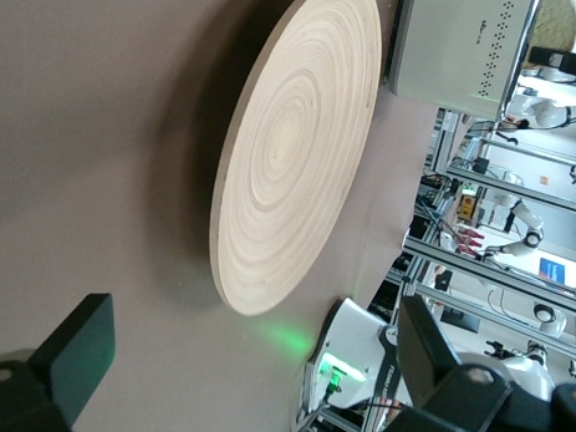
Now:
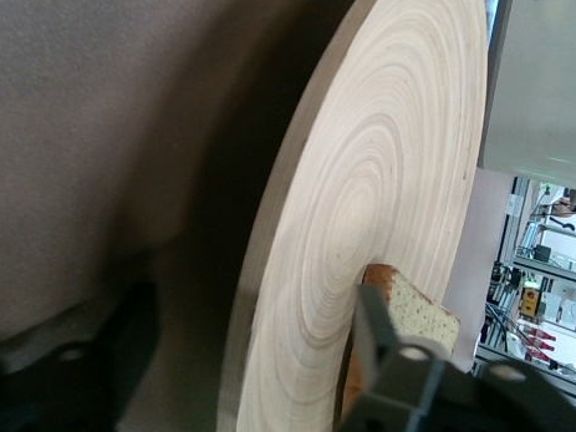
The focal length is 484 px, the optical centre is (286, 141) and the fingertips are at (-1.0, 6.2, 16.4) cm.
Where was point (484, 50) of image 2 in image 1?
[377, 20]
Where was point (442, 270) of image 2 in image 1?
[350, 168]
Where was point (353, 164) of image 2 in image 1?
[283, 102]
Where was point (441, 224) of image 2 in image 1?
[350, 137]
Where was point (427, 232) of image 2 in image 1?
[340, 142]
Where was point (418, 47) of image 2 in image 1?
[327, 27]
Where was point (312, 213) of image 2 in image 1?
[257, 132]
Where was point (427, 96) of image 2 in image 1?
[336, 54]
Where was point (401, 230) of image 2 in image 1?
[320, 141]
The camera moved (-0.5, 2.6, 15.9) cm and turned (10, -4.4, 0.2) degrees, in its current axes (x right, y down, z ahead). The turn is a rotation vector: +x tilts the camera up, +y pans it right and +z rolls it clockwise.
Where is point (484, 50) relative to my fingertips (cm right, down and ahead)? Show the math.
Same point in image 1: (377, 20)
Lens distortion: small
Without the rotation = (377, 20) rotated by (-10, 4.4, -0.2) degrees = (413, 105)
Parallax in x = 413 - 484 = -71 px
Pixels from centre = 413 - 286 = 127 px
Depth = (focal length * move right - pixels from centre * move ahead) / parallax = (484 * (-0.5) - 127 * 15.9) / (-71) = (-242 - 2019.3) / (-71) = -2261.3 / (-71) = 31.8 cm
Right of the camera = (x - centre x) * depth / focal length = (484 - 286) * 31.8 / 484 = 13.0 cm
Down from the camera = (y - centre y) * depth / focal length = (50 - 141) * 31.8 / 484 = -6.0 cm
Offset = (right, down, depth) - fingertips = (13.0, -6.0, 31.8) - (-1.0, 6.2, 16.4) = (14.0, -12.2, 15.4) cm
Between the fingers? no
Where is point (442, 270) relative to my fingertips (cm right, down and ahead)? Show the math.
Same point in image 1: (350, 168)
Lens distortion: small
Without the rotation = (350, 168) rotated by (-10, 4.4, -0.2) degrees = (391, 255)
Parallax in x = 391 - 442 = -51 px
Pixels from centre = 391 - 286 = 105 px
Depth = (focal length * move right - pixels from centre * move ahead) / parallax = (484 * (-0.5) - 105 * 15.9) / (-51) = (-242 - 1669.5) / (-51) = -1911.5 / (-51) = 37.5 cm
Right of the camera ~ 12.2 cm
Down from the camera ~ 10.1 cm
Offset = (right, down, depth) - fingertips = (12.2, 10.1, 37.5) - (-1.0, 6.2, 16.4) = (13.2, 3.9, 21.1) cm
Between the fingers? no
